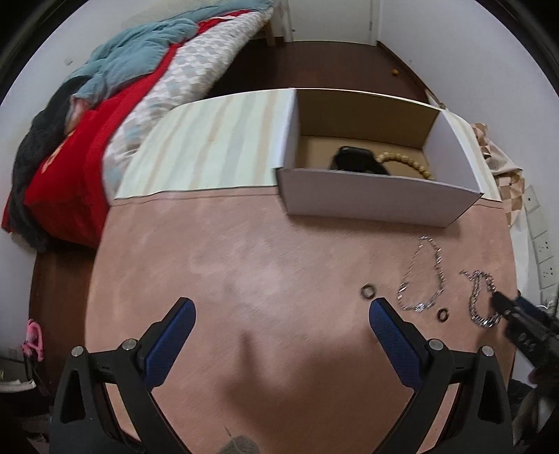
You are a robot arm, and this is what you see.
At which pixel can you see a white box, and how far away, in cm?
(377, 199), 15.9 cm
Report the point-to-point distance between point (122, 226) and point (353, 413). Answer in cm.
33.7 cm
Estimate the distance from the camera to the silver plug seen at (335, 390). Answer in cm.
This image doesn't seem to have a silver plug in it.
